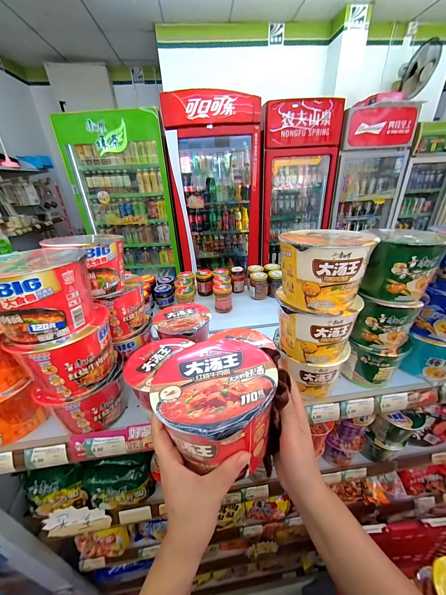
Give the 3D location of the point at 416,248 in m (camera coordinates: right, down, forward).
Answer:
(0.296, -0.075, 0.346)

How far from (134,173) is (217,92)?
3.306 feet

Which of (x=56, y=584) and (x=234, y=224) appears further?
(x=234, y=224)

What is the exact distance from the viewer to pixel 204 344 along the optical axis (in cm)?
33.0

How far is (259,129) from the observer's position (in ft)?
6.20

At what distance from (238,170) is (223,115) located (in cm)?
44.0

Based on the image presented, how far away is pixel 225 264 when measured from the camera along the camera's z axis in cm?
270.5

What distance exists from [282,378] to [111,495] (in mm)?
516

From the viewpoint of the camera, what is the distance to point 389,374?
465 millimetres

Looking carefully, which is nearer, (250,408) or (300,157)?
(250,408)

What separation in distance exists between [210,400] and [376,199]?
111.90 inches

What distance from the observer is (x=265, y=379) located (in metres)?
0.25

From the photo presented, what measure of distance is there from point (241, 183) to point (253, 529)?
7.578 feet

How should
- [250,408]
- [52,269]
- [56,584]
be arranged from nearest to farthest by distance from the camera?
[250,408] → [52,269] → [56,584]

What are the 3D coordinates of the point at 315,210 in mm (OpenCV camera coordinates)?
(979, -918, 2404)

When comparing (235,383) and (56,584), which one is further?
(56,584)

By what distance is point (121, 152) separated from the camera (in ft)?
6.78

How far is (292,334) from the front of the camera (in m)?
0.40

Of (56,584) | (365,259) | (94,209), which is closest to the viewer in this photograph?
(365,259)

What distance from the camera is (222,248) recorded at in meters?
2.50

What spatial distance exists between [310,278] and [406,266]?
6.18 inches

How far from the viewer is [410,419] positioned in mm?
513

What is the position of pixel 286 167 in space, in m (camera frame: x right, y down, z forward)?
(0.592, -1.208, 2.107)
